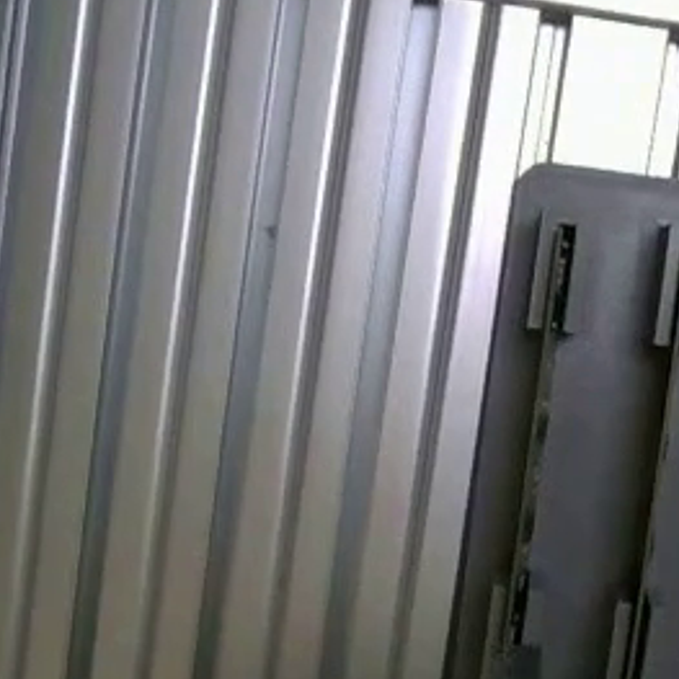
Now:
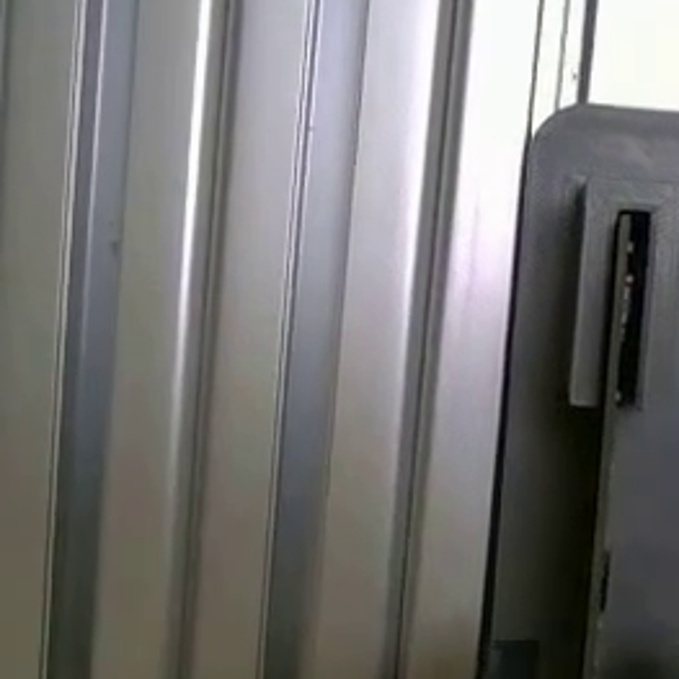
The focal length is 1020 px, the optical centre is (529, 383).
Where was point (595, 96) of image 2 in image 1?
[555, 158]
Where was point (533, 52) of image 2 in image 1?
[520, 132]
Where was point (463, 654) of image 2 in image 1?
[464, 480]
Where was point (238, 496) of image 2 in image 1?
[338, 381]
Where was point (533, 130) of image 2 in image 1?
[518, 177]
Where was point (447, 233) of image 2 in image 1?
[467, 234]
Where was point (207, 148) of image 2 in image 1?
[331, 178]
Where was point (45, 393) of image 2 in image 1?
[229, 316]
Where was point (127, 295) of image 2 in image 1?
[280, 261]
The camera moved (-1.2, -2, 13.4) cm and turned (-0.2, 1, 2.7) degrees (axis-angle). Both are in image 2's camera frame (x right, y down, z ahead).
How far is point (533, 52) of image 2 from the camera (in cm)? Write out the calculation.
Same point in image 1: (520, 132)
Lens distortion: small
Corrected for the turn = (520, 132) rotated by (0.2, -1, -2.7) degrees = (490, 129)
Shift in y = 129 - 52 = 77 px
Pixels from centre = 129 - 383 = -254 px
Depth = (focal length * move down - pixels from centre * move ahead) / shift = (1020 * (-2) - (-254) * 13.4) / 77 = (-2040 - (-3403.6)) / 77 = 1363.6 / 77 = 17.7 cm
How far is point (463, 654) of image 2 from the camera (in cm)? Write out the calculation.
Same point in image 1: (464, 480)
Lens distortion: small
Corrected for the turn = (464, 480) rotated by (0.2, -1, -2.7) degrees = (451, 480)
Shift in y = 480 - 654 = -174 px
Pixels from centre = 480 - 383 = 97 px
Depth = (focal length * move down - pixels from centre * move ahead) / shift = (1020 * (-2) - 97 * 13.4) / (-174) = (-2040 - 1299.8) / (-174) = -3339.8 / (-174) = 19.2 cm
